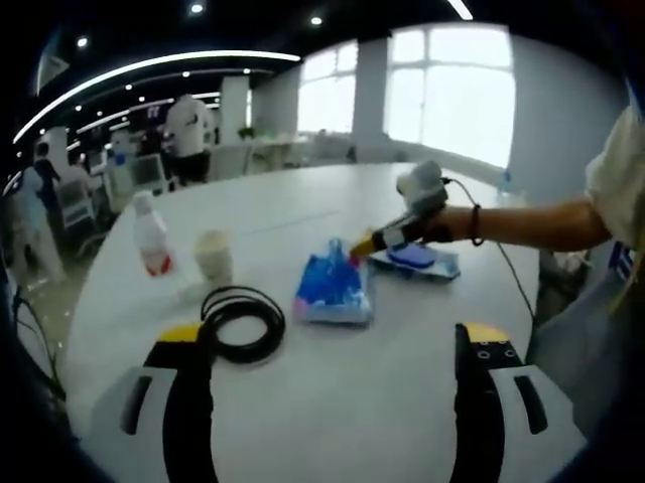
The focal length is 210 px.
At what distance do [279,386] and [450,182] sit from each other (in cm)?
141.2

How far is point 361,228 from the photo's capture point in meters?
0.519

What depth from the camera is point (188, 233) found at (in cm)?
44.8

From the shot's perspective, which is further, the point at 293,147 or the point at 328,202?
the point at 293,147

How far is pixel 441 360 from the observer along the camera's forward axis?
20.8 centimetres

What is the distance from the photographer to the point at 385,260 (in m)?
0.384

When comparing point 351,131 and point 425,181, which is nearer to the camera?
point 425,181

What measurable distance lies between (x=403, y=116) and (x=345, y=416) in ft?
9.736

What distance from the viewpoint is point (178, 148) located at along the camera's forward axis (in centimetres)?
178.7

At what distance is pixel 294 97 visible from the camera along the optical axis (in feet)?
13.133

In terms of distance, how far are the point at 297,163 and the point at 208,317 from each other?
271.6cm

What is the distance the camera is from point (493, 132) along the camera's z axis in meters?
1.536

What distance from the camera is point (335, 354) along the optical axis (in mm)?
224

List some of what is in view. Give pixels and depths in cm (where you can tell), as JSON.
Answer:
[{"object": "coiled black cable", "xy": [242, 322]}, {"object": "blue tissue pack", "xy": [333, 285], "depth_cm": 28.5}, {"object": "plastic bottle", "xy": [151, 236], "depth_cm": 20.3}, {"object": "white round table", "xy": [333, 413], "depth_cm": 15.8}, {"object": "paper cup", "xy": [214, 256], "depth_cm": 26.2}]

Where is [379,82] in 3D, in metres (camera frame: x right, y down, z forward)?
(0.679, -2.165, 2.378)

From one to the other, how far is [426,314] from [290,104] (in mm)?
5137

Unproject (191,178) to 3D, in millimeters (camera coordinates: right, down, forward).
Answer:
(-1596, -659, 2014)

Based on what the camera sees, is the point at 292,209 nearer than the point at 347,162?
Yes
